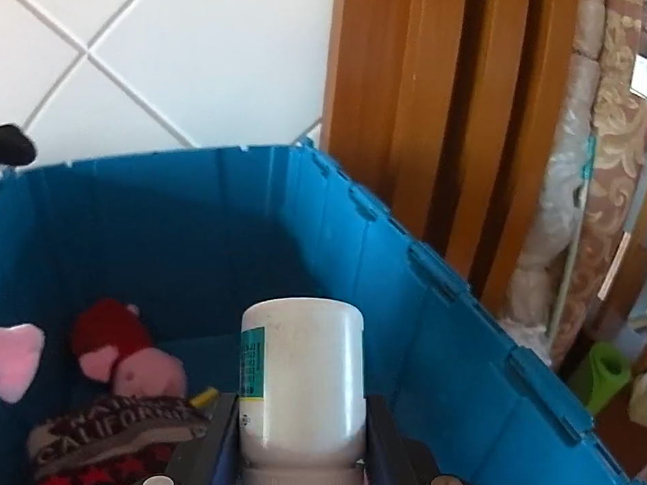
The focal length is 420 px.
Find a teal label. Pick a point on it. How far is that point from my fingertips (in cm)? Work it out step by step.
Where the fingertips would meet: pixel (307, 410), depth: about 12.9 cm
Teal label: pixel (252, 345), depth: about 11.2 cm
Forward = object depth - fingertip depth = 11.2 - 12.9 = -1.7 cm
Right of the fingertips: about -1.5 cm
Down from the fingertips: about -2.3 cm
Total distance = sqrt(forward^2 + right^2 + down^2) = sqrt((-1.7)^2 + (-1.5)^2 + (-2.3)^2) = 3.2 cm
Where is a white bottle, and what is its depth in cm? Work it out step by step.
Pixel: (301, 364)
Opposite edges: (239, 415), (365, 415)
Apparent size = 365 - 239 = 126 px
True size: about 3.3 cm
Distance = focal length * true size / apparent size = 420 * 3.3 / 126 = 11.0 cm
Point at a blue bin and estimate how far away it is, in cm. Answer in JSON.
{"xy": [184, 235], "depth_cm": 53.1}
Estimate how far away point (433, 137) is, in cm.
66.6
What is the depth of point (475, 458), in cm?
22.3
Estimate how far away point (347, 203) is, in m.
0.377
